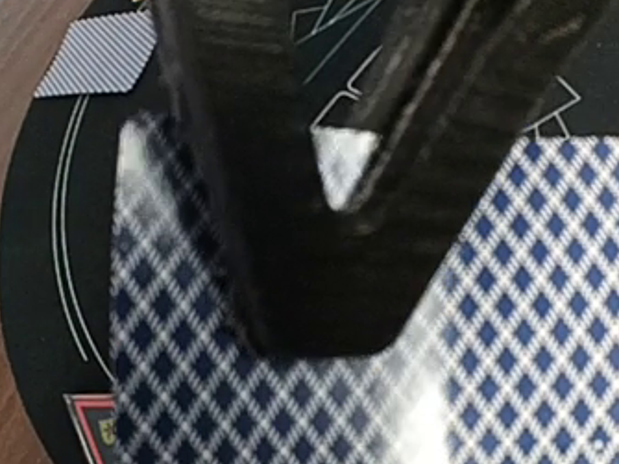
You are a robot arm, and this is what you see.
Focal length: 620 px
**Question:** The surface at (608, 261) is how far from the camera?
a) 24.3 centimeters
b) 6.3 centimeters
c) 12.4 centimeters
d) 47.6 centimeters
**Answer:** b)

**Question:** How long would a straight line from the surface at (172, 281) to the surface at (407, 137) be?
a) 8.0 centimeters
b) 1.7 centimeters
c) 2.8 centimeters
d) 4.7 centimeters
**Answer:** c)

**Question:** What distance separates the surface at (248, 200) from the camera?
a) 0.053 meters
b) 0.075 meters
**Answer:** a)

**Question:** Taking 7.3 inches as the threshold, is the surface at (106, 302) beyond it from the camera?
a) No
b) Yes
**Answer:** b)

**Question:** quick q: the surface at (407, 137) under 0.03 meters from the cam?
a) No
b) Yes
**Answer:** a)

